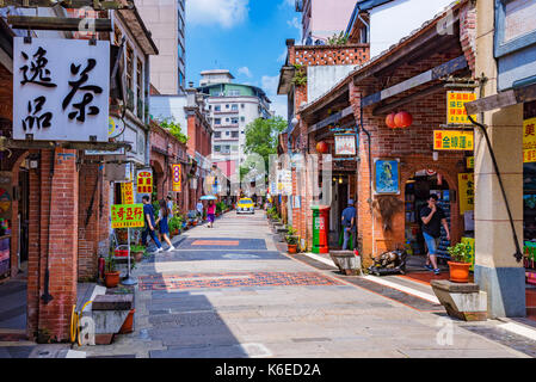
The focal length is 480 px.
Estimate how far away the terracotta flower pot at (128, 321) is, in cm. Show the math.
Opposite edges: (130, 310), (128, 333)
Physical size ≈ 33.1 cm
Size in pixels = √((130 - 128)² + (333 - 310)²) = 23 px
Depth = focal length · physical size / size in pixels = 480 · 33.1 / 23 = 690.8 cm
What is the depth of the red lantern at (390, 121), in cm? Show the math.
Opposite edges: (391, 113), (392, 129)
Physical size ≈ 38.0 cm
Size in pixels = √((392 - 391)² + (129 - 113)²) = 16 px
Depth = focal length · physical size / size in pixels = 480 · 38.0 / 16 = 1140.0 cm
